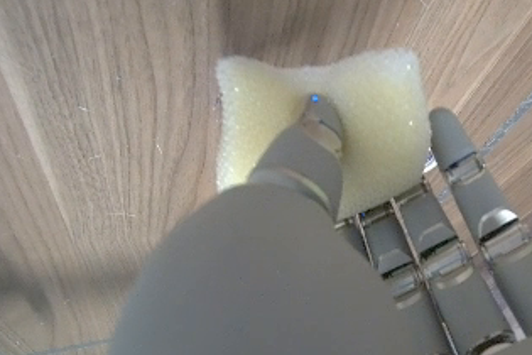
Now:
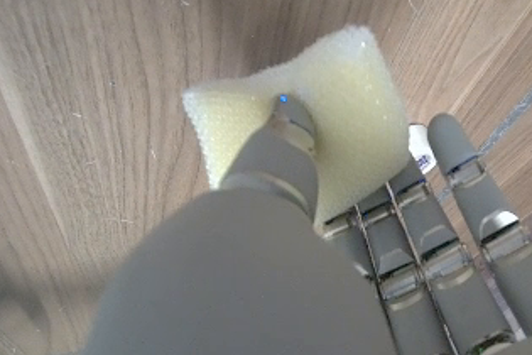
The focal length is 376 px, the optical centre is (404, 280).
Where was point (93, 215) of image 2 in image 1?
[98, 209]
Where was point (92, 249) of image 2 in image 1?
[96, 243]
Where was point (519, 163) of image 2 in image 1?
[524, 159]
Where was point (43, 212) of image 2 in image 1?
[48, 205]
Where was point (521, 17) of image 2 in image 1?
[530, 12]
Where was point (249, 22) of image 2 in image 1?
[257, 16]
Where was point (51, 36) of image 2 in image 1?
[58, 29]
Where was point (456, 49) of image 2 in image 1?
[465, 45]
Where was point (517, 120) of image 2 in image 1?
[523, 116]
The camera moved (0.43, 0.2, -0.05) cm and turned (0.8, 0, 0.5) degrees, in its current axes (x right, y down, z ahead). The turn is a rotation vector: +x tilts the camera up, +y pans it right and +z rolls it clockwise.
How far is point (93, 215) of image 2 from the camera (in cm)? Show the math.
In image 1: (98, 209)
Lens distortion: small, but non-square pixels can throw off triangulation
Depth by eye ≈ 28.5 cm
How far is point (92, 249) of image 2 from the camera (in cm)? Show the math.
In image 1: (96, 243)
Lens distortion: small
Without the rotation = (96, 243) rotated by (-0.8, 0, -0.5) degrees = (96, 251)
Shift in x = 96 - 92 = 4 px, too small to triangulate
Depth by eye ≈ 32.1 cm
